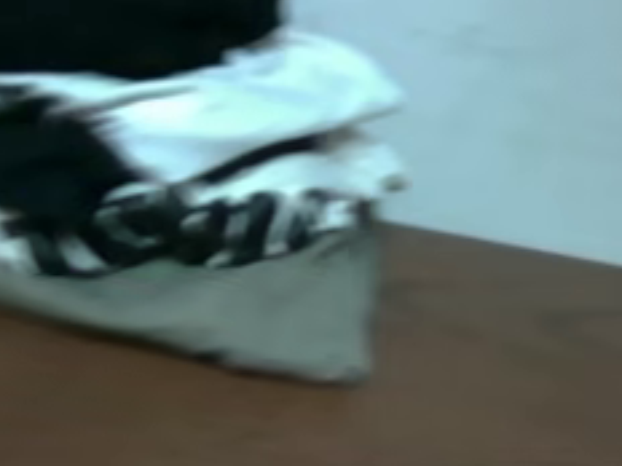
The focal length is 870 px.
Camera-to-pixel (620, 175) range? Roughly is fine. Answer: It's 61 centimetres away.
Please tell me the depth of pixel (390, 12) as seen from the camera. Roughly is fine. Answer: Roughly 58 centimetres from the viewpoint.
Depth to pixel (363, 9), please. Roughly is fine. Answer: I'd say 58 centimetres.
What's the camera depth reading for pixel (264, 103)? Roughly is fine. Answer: Around 47 centimetres.
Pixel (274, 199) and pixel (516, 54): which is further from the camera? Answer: Pixel (516, 54) lies farther out.
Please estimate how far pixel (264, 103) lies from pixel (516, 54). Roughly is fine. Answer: The distance is about 20 centimetres.
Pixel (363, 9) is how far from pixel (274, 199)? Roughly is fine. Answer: About 18 centimetres, straight-line.
